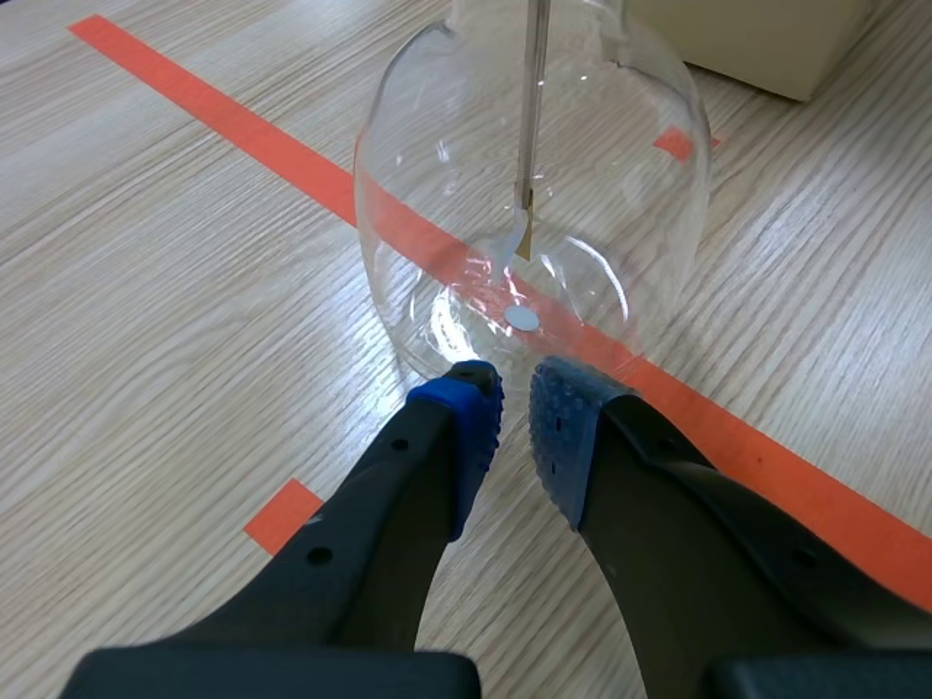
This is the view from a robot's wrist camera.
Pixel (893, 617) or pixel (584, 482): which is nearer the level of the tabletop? It's pixel (584, 482).
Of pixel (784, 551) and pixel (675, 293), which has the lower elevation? Pixel (675, 293) is lower.
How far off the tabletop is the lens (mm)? The camera is at 160 mm.
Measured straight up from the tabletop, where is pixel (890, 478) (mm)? It's 0 mm up.
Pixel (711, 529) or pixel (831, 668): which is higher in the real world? It's pixel (831, 668).
